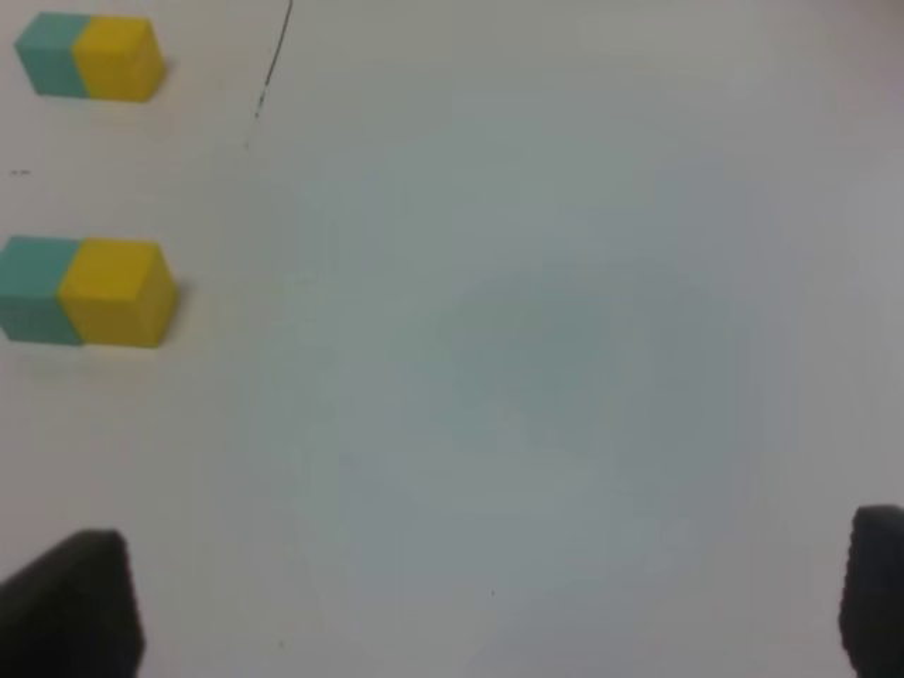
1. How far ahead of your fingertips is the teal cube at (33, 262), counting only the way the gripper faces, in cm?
32.3
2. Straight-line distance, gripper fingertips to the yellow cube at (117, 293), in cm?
35.2
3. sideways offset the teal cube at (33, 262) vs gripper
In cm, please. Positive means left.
+21.6
